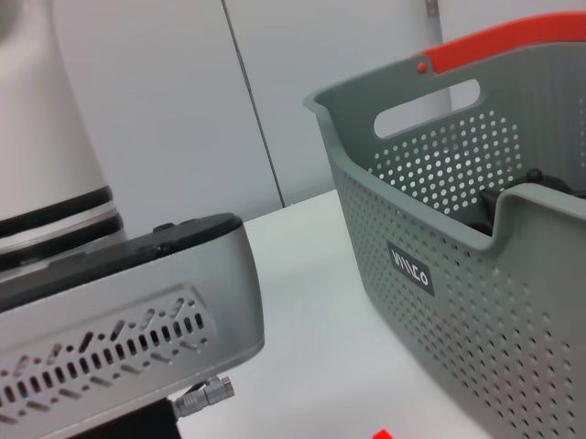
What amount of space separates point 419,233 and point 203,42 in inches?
18.78

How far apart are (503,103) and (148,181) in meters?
0.444

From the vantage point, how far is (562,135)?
528 millimetres

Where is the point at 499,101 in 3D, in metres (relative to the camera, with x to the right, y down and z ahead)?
(0.190, -0.115, 0.531)

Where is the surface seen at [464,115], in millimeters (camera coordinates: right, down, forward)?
(157, -102, 528)

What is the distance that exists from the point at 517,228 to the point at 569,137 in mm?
348

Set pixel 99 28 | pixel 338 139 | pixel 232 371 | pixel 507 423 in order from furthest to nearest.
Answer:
pixel 99 28, pixel 232 371, pixel 338 139, pixel 507 423

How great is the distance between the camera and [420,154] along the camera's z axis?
0.525 metres

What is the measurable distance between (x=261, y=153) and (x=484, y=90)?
33.1 cm

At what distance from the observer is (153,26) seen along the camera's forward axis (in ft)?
2.197

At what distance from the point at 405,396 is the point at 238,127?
1.493 feet

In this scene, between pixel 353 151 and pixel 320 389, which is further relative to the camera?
pixel 353 151

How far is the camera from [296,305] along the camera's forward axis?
0.539 metres

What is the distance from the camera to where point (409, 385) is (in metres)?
0.405

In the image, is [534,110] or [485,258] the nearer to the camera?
[485,258]

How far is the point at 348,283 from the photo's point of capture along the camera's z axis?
0.548 m

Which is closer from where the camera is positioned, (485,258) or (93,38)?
(485,258)

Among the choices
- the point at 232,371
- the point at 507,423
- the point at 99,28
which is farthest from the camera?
the point at 99,28

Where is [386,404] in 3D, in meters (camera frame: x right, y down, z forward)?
(0.062, 0.129, 0.395)

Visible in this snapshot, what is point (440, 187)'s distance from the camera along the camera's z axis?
54.3 cm

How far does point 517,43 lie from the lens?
514mm

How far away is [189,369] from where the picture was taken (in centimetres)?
17.8

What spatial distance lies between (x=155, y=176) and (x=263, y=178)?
0.480 feet
